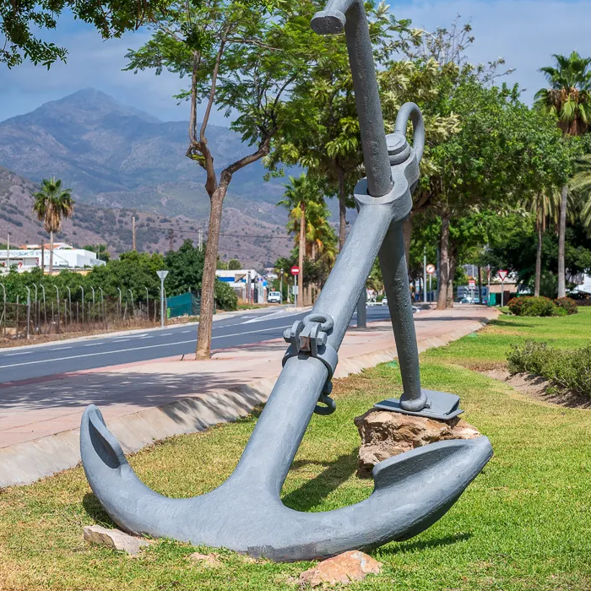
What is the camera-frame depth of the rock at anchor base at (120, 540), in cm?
485.5
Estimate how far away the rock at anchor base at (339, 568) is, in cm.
438.3
